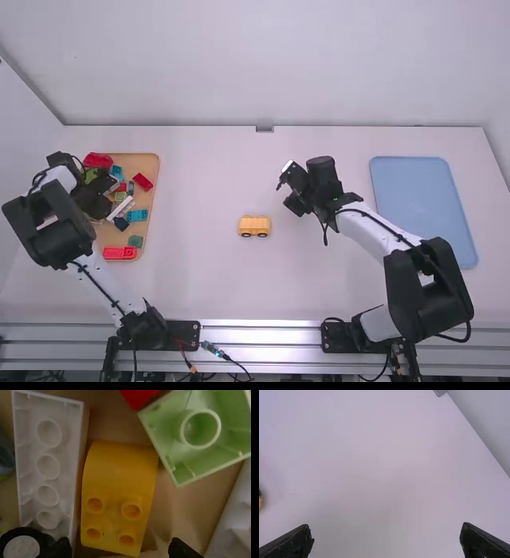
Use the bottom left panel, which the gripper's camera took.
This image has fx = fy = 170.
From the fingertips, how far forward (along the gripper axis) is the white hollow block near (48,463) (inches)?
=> Roughly 0.3 inches.
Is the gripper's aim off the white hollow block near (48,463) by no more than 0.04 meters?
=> nope
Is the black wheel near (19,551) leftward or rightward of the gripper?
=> That's left.
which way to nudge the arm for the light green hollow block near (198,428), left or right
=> Right, as far as I can tell.
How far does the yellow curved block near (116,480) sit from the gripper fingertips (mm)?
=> Distance is 44 millimeters.
